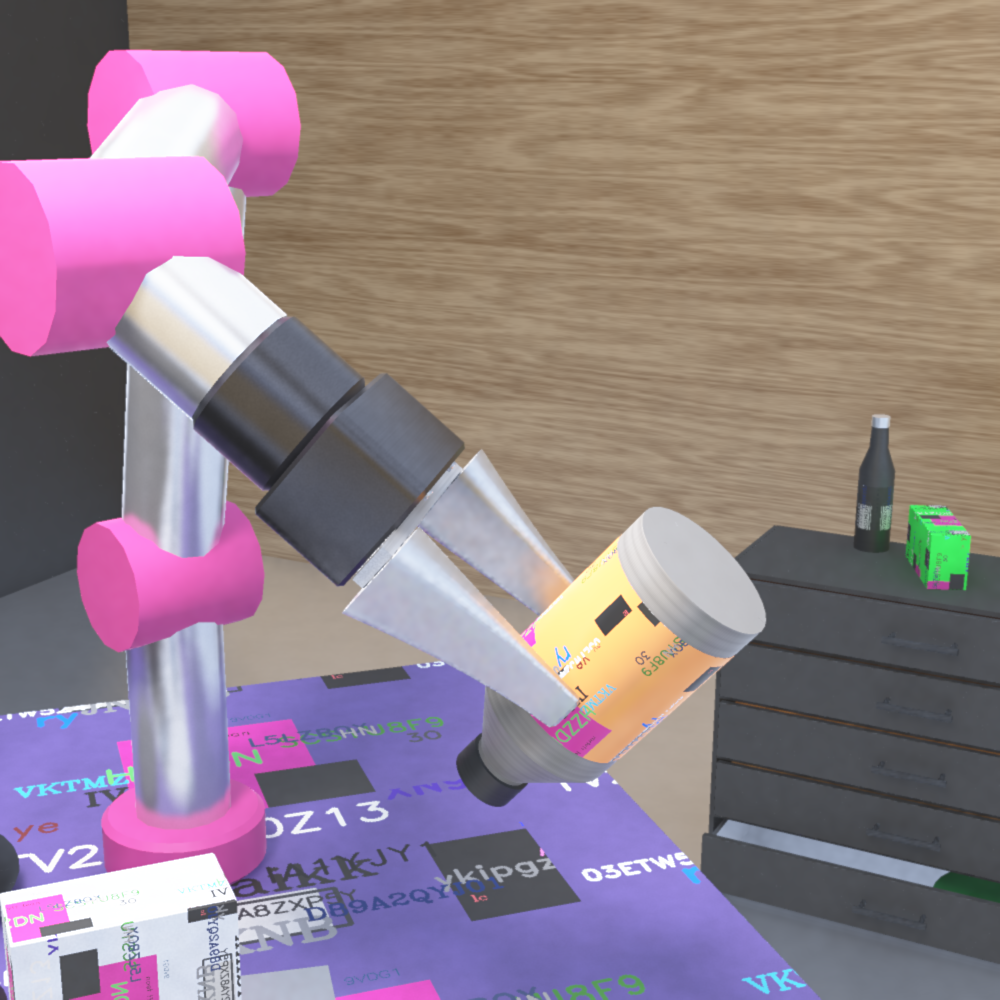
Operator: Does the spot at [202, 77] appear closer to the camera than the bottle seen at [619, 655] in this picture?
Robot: No
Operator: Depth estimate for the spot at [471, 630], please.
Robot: 0.58 metres
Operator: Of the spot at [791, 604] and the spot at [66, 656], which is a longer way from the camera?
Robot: The spot at [66, 656]
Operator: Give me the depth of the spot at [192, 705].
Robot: 0.88 metres
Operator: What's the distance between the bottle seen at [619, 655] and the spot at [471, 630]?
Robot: 0.06 metres
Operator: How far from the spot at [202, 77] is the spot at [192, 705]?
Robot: 0.36 metres
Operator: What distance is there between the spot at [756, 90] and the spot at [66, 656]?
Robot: 2.07 metres
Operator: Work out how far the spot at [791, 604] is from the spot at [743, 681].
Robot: 0.16 metres
